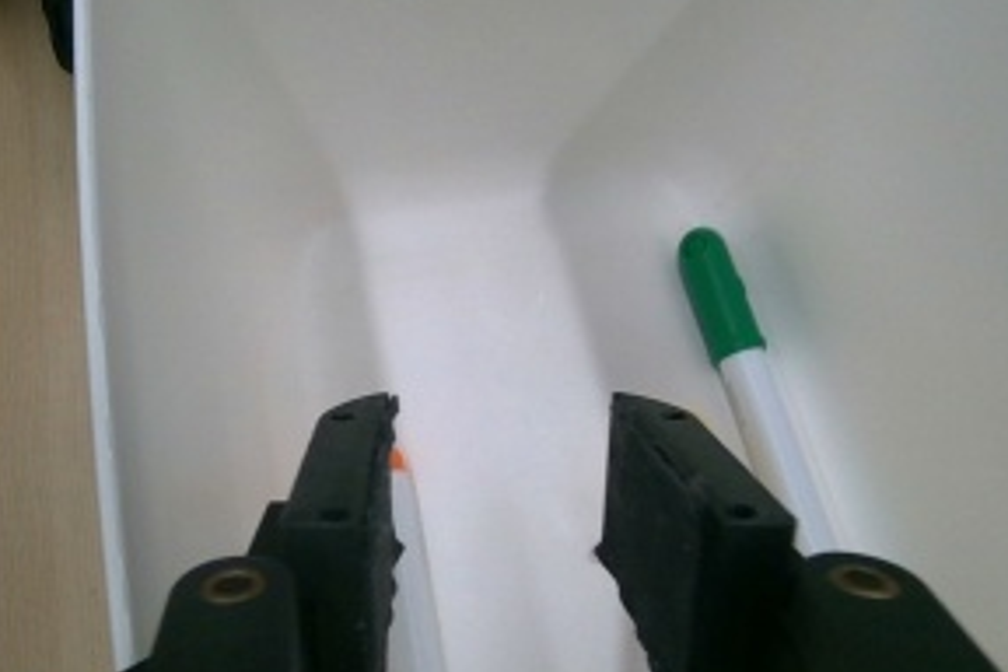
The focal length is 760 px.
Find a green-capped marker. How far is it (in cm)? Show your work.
Pixel: (726, 313)
Endpoints: (693, 233), (737, 351)
Size in pixels = sqrt((737 - 693)^2 + (351 - 233)^2) = 126 px
Physical size ≈ 4.2 cm
Distance from the camera = focal length * physical size / size in pixels = 760 * 4.2 / 126 = 25.3 cm
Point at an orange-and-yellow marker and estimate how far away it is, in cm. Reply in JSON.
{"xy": [418, 596], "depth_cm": 21.9}
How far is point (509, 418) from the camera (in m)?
0.242
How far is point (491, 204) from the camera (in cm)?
26.1
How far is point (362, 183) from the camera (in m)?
0.247
